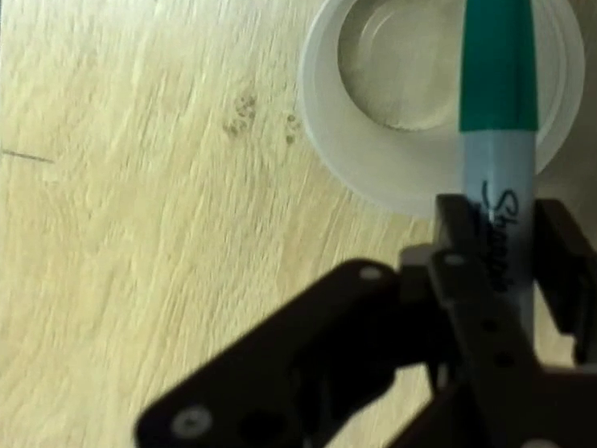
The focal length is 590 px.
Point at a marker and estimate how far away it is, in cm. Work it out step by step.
Position in the image: (496, 75)
Opposite edges: (463, 147), (534, 147)
Apparent span = 534 − 463 = 71 px
Physical span ≈ 1.9 cm
Depth = focal length × physical span ÷ apparent span = 590 × 1.9 ÷ 71 = 15.8 cm
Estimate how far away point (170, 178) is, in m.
0.322
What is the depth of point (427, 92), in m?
0.315
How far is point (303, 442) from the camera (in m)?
0.089
